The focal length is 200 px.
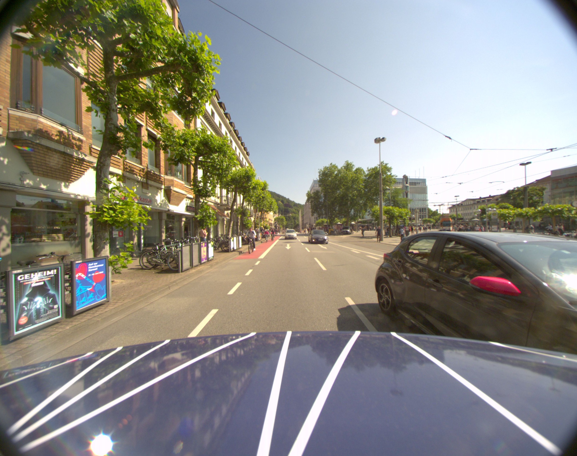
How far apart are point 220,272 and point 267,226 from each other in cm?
3483

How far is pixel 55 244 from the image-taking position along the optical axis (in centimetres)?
783

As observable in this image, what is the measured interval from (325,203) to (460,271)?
174ft

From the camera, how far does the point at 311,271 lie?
822cm

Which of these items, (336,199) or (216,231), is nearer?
(216,231)

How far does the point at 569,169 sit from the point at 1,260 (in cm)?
8600

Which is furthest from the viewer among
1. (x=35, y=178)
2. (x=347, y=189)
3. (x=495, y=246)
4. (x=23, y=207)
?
(x=347, y=189)

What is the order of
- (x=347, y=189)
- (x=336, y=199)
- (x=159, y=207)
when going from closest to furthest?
(x=159, y=207) < (x=347, y=189) < (x=336, y=199)

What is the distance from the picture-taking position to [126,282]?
642 centimetres

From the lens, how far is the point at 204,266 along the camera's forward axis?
8.91m

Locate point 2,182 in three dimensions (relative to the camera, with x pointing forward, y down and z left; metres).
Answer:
(5.86, -1.39, 8.31)

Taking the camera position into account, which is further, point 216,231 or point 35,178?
point 216,231

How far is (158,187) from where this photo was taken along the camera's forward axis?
12.8 meters

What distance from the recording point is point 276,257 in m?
11.6

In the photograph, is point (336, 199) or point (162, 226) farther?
point (336, 199)

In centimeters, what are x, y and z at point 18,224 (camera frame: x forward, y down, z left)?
(779, -23, 1043)

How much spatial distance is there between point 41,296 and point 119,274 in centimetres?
282

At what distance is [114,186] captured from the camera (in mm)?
5572

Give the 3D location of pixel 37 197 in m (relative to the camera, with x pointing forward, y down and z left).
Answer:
(6.45, -1.05, 8.02)

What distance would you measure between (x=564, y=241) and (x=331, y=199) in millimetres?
42421

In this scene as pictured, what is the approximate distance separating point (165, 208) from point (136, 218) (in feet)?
28.9

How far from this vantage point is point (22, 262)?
6.47 m

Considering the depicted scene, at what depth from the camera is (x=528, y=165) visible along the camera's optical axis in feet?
113
